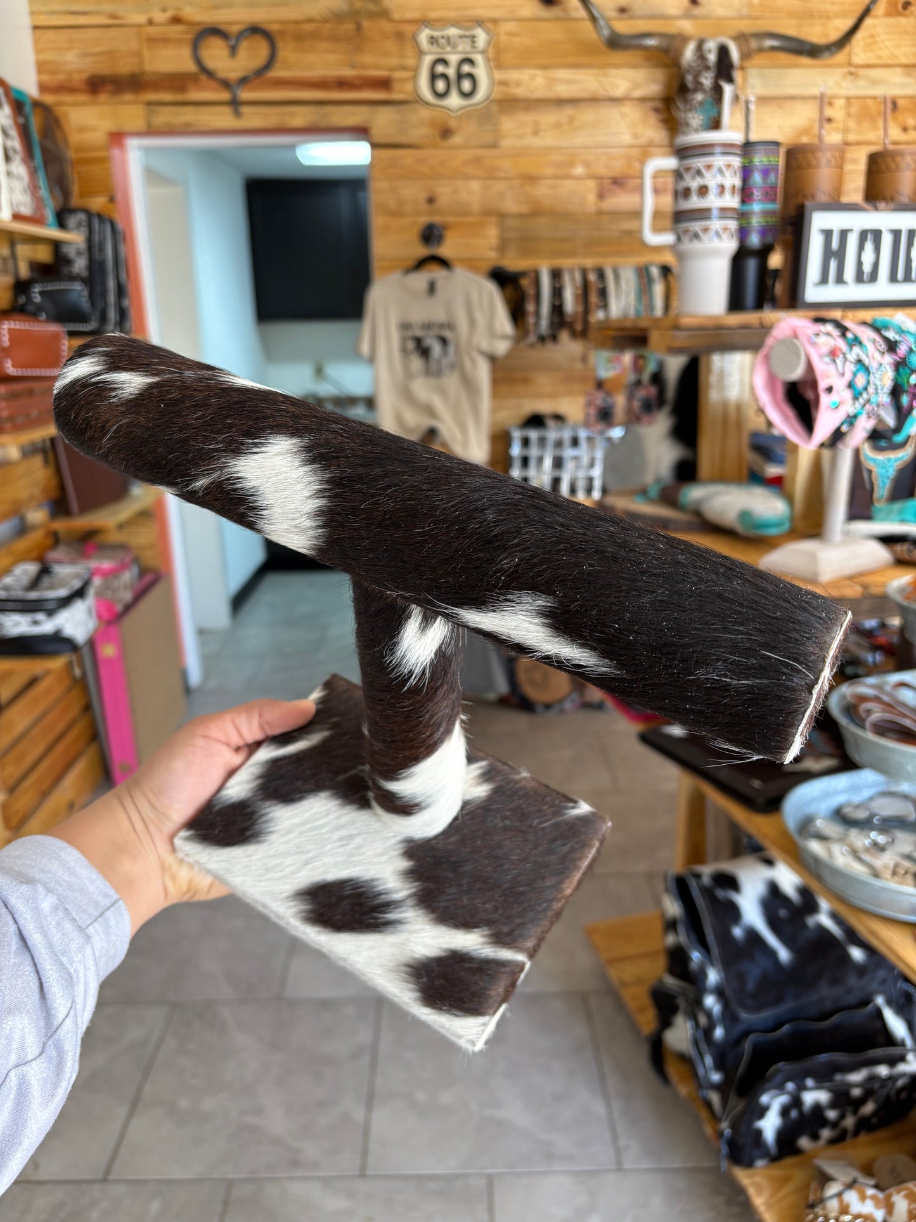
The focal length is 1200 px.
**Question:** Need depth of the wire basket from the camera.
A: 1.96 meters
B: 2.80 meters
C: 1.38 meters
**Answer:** B

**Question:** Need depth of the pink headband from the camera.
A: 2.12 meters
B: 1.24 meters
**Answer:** B

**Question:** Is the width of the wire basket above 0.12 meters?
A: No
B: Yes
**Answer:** B

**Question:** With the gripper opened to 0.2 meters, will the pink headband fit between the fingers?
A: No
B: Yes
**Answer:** B

